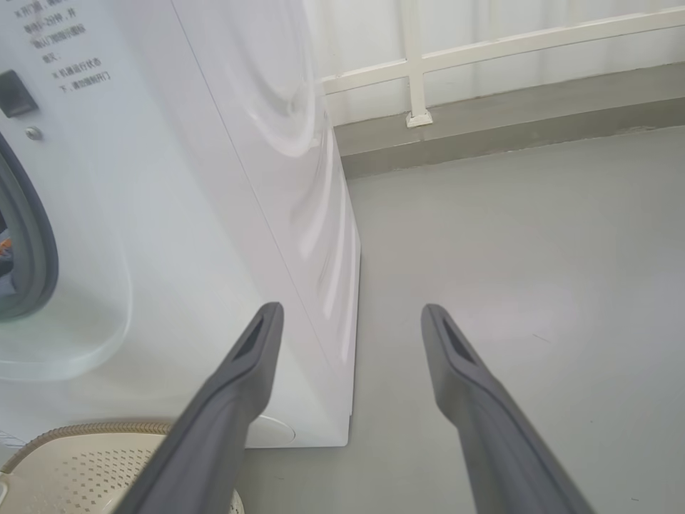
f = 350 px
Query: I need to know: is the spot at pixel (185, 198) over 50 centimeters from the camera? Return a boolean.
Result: False
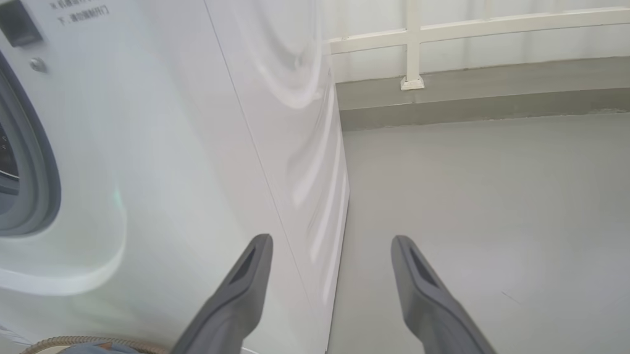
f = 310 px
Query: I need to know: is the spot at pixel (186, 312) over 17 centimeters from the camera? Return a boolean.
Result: True
